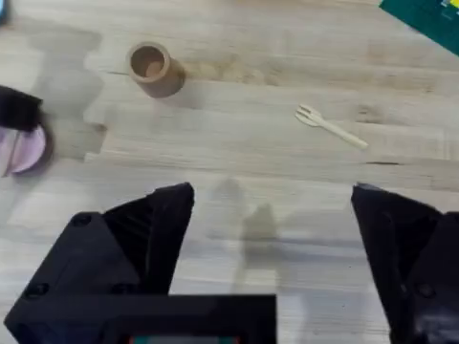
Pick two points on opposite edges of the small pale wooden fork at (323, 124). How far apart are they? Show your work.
True span ≈ 11.1 cm
Opposite edges: (296, 109), (364, 147)
Span in the image = √((364 - 296)² + (147 - 109)²) = 78 px
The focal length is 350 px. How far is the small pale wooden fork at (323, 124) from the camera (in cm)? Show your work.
Distance = focal length × true span / span in the image = 350 × 11.1 / 78 = 49.8 cm
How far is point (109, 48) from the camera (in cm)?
51.4
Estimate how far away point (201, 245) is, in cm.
47.3
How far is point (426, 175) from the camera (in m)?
0.499
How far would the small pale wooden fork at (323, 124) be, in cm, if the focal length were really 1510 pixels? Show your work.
Distance = focal length × true span / span in the image = 1510 × 11.1 / 78 = 214.9 cm
